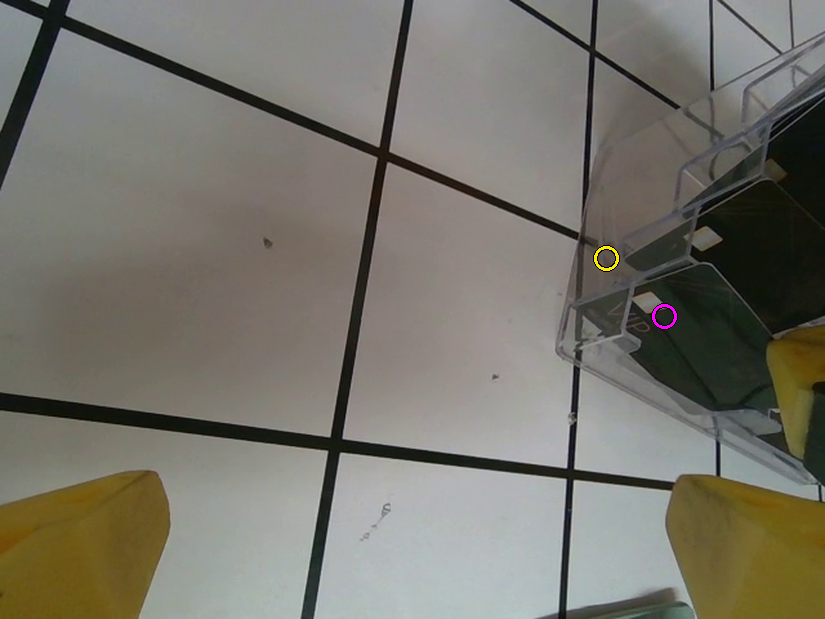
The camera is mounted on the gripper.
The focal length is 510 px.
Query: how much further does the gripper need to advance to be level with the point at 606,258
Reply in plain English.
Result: 13.3 centimeters in the pointing direction.
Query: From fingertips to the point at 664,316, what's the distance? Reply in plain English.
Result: The point at 664,316 is 14.2 centimeters away.
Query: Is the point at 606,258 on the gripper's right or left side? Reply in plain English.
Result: Pretty sure it's right.
